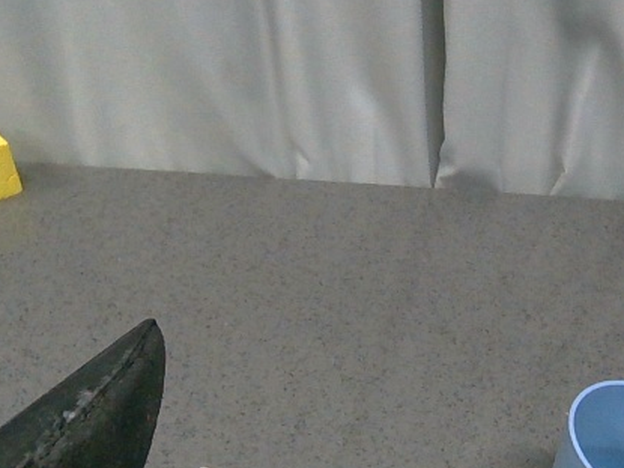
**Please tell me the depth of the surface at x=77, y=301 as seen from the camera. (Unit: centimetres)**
51.5 cm or so.

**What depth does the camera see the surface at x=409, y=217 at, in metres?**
Its depth is about 0.644 m.

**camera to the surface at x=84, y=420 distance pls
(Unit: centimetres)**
Around 7.6 cm.

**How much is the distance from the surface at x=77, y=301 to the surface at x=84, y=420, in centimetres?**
roughly 47.1 cm

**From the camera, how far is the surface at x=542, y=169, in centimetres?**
The surface at x=542, y=169 sits about 66.9 cm away.

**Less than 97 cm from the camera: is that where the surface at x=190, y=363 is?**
Yes.

